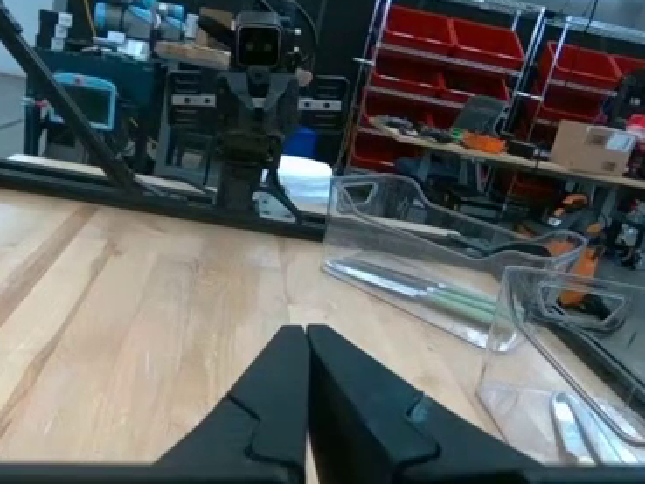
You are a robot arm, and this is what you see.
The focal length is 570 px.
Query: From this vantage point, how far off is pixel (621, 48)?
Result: Approx. 4782 millimetres.
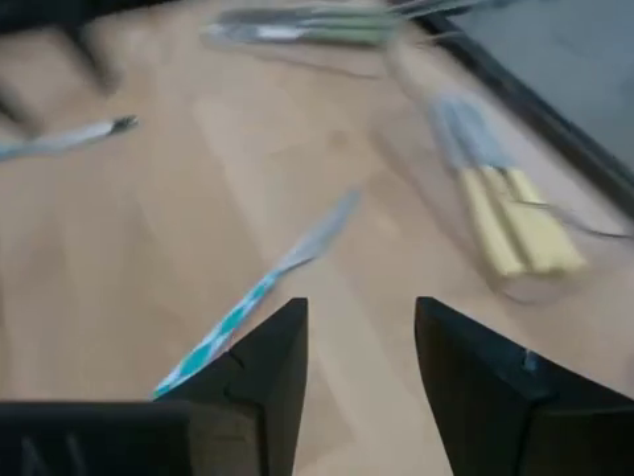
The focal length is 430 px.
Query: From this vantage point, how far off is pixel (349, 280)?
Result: Approx. 327 millimetres.
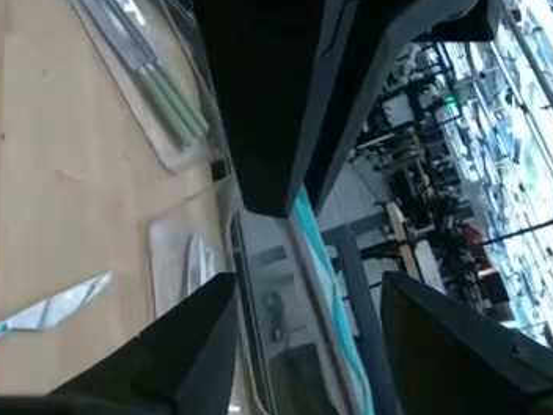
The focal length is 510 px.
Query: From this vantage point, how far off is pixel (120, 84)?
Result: Approx. 487 millimetres.
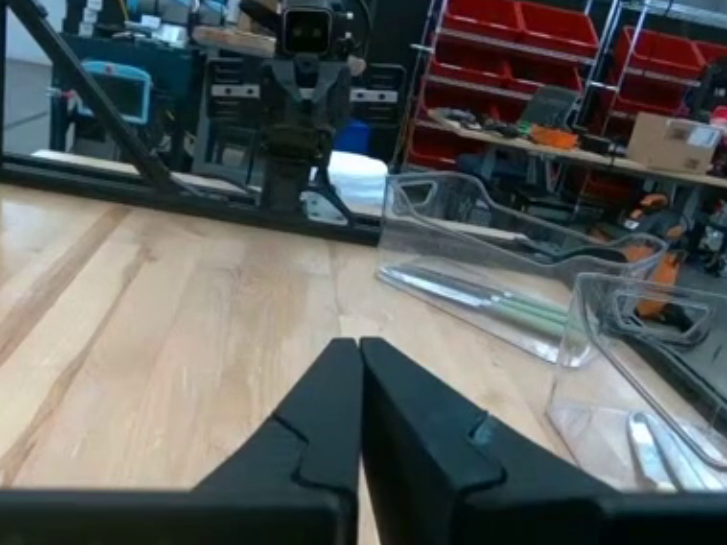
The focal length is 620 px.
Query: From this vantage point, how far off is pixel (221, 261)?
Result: Approx. 598 millimetres.
